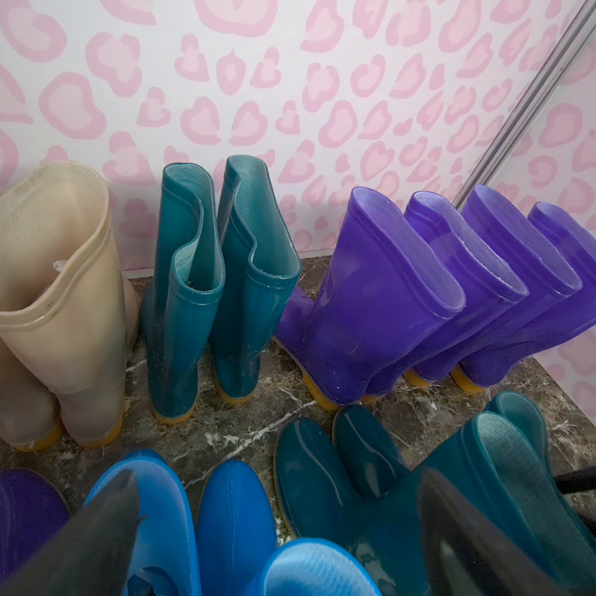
Q1. Is the miss distance between the gripper's straight path and the dark teal rain boot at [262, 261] at most 30 mm?
A1. Yes.

Q2. To bring the dark teal rain boot at [262, 261] to the purple boot at [388, 296], should the robot move it toward the left or the right side of the image?
A2. Right.

Q3. Is the gripper's fingertip position short of the purple boot at [388, 296] after moving 100 mm forward?
A3. Yes.

